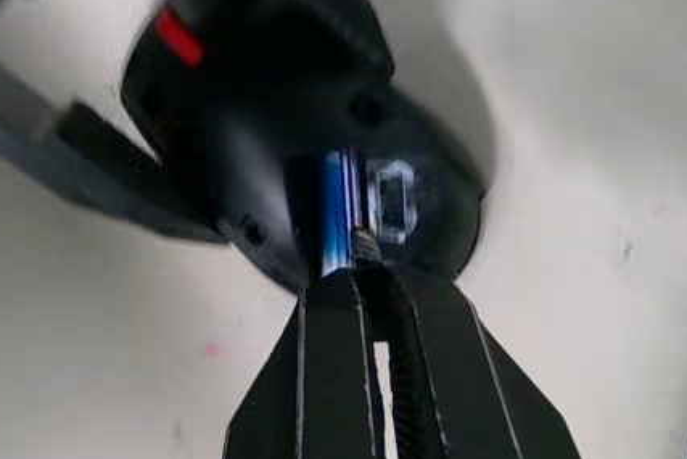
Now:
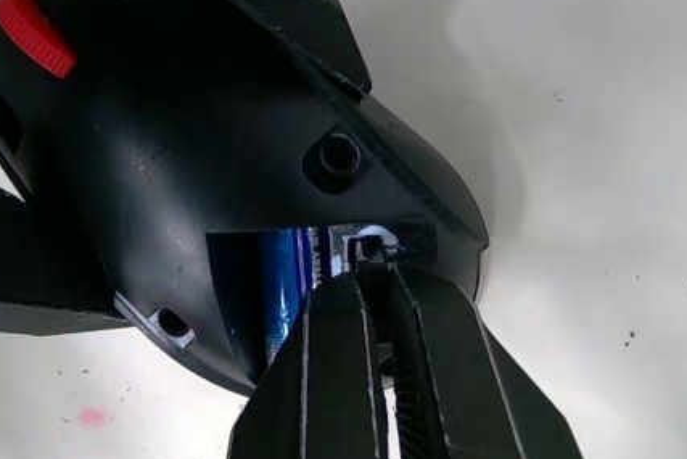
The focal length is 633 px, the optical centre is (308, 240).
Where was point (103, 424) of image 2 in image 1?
[218, 354]
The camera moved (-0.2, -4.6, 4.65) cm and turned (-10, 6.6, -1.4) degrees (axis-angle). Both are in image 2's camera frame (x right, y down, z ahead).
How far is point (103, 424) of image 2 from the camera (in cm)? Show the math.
Match in image 1: (218, 354)
Lens distortion: small
Corrected for the turn = (218, 354) rotated by (10, -6.6, 1.4) degrees = (142, 240)
Shift in y = 240 − 424 = -184 px
Pixels from centre = 240 − 240 = 0 px
Depth = (focal length × move down − pixels from centre × move ahead) ÷ shift = (633 × (-4.6) − 0 × 4.65) ÷ (-184) = (-2911.8 − 0) ÷ (-184) = -2911.8 ÷ (-184) = 15.8 cm
